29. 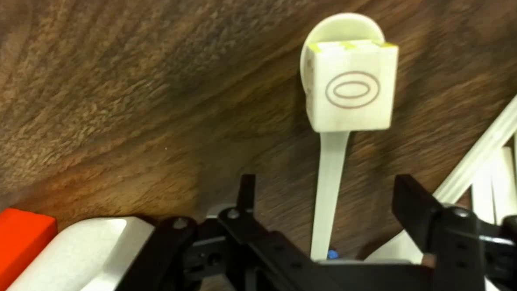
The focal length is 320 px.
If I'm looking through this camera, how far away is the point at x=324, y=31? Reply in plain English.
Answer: 5.3 in, roughly.
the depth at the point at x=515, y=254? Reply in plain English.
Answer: Around 4.2 in.
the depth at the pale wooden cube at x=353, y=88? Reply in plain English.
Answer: Its depth is about 4.5 in.
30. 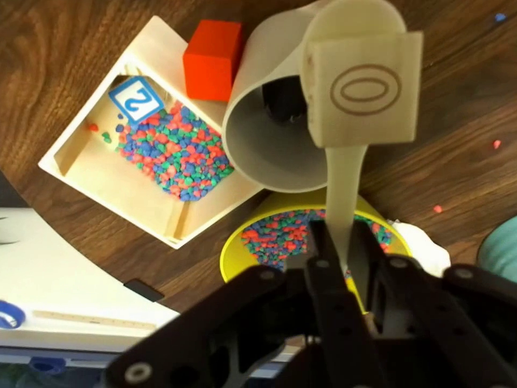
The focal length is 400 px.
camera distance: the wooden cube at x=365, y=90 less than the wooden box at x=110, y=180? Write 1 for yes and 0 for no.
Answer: 1
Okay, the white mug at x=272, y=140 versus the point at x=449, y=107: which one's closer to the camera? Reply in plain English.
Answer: The nearer one is the white mug at x=272, y=140.
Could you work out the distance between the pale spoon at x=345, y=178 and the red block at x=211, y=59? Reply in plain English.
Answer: I get 5.0 in.
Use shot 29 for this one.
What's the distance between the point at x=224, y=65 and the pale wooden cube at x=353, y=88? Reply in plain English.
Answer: Somewhere around 2.5 in.
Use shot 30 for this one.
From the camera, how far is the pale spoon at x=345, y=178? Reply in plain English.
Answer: The pale spoon at x=345, y=178 sits about 6.0 in away.
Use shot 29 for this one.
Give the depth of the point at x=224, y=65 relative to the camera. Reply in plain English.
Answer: It's roughly 6.0 in from the lens.
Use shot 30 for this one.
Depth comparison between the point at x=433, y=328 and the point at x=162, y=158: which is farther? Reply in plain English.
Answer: The point at x=162, y=158 is farther.
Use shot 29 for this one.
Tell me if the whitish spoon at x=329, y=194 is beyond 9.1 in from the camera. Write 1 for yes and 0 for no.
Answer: 0
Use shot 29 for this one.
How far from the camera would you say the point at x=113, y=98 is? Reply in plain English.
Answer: The depth is 6.4 in.
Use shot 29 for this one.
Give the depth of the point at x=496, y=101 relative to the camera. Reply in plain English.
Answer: It's 5.9 in away.
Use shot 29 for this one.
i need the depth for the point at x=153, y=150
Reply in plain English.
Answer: 6.9 in from the camera.
